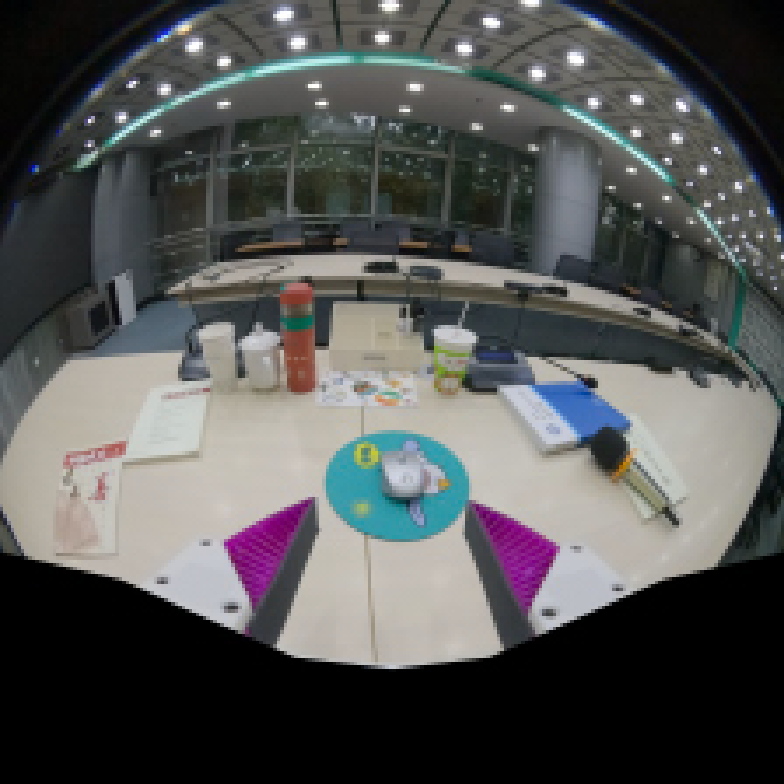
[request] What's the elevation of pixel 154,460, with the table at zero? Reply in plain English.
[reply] Measured up from the table, pixel 154,460 is at 0.0 inches.
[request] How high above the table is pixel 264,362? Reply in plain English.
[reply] Relative to the table, the height of pixel 264,362 is 3.2 inches.
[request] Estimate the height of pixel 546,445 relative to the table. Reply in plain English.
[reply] Relative to the table, the height of pixel 546,445 is 0.9 inches.
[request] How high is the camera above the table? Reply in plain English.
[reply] The camera is 14.2 inches above the table.
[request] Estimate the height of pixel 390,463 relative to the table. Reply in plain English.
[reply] Pixel 390,463 is 1.4 inches above the table.
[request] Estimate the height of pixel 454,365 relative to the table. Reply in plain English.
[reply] Pixel 454,365 is 3.2 inches above the table.
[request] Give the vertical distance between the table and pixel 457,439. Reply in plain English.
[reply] Pixel 457,439 is 0.0 inches above the table.
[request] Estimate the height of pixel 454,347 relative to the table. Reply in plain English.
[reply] Measured up from the table, pixel 454,347 is at 4.8 inches.
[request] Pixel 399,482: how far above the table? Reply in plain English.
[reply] Relative to the table, the height of pixel 399,482 is 1.4 inches.
